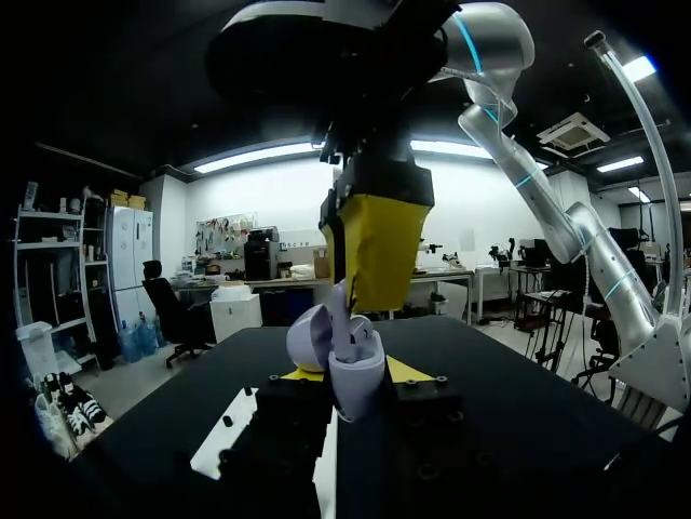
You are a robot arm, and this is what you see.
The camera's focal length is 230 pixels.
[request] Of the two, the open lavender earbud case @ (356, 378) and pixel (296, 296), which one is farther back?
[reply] pixel (296, 296)
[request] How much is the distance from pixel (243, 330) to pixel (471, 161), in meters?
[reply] approximately 3.87 metres
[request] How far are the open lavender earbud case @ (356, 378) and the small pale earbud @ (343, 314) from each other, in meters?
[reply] approximately 0.03 metres
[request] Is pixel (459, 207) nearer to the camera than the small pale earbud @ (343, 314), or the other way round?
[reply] the small pale earbud @ (343, 314)
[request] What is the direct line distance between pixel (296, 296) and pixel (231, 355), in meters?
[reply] approximately 2.34 metres
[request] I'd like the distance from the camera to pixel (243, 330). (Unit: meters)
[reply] approximately 0.64 metres
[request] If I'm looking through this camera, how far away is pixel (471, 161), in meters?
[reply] approximately 3.13 metres
